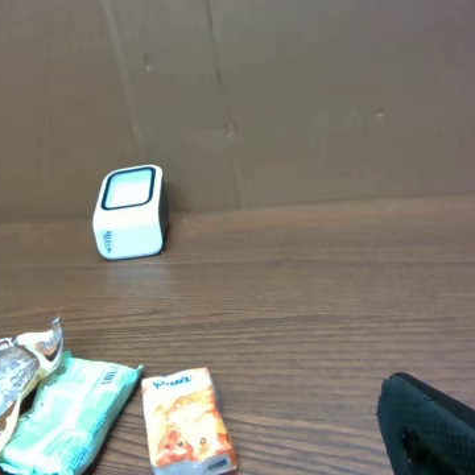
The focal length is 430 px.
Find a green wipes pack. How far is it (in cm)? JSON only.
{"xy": [56, 442], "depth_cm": 28.4}
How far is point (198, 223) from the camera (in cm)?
62.0
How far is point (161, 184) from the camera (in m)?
0.592
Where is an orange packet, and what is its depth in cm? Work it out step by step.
Position in the image: (190, 447)
Edge pixels: (146, 431), (222, 418)
Size in pixels = √((222 - 146)² + (431 - 418)²) = 77 px
Real size ≈ 5.0 cm
Depth = focal length · real size / size in pixels = 430 · 5.0 / 77 = 27.9 cm
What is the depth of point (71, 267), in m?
0.580
